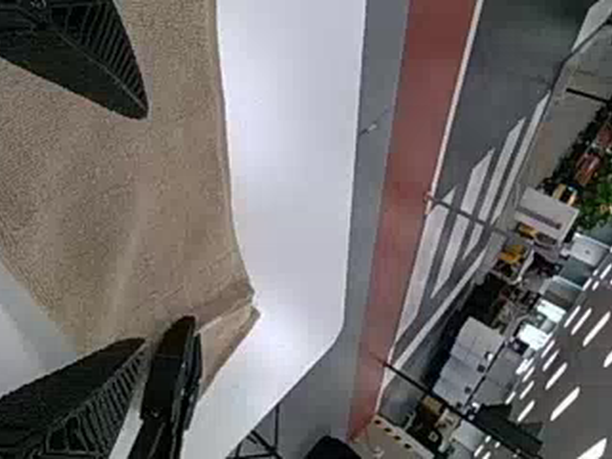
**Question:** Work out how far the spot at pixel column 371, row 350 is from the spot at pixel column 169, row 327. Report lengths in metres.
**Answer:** 4.5

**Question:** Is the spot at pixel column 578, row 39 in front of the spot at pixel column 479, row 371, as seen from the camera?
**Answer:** Yes.

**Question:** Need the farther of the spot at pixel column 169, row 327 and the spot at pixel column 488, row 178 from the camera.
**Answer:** spot at pixel column 488, row 178

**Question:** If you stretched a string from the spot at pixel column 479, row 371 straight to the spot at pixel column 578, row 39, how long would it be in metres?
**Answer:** 6.1

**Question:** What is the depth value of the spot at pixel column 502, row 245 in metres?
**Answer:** 8.4

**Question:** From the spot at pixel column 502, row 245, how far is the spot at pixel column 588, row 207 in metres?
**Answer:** 2.4

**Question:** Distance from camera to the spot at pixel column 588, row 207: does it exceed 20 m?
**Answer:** No.

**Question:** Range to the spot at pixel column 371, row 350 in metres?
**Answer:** 4.7

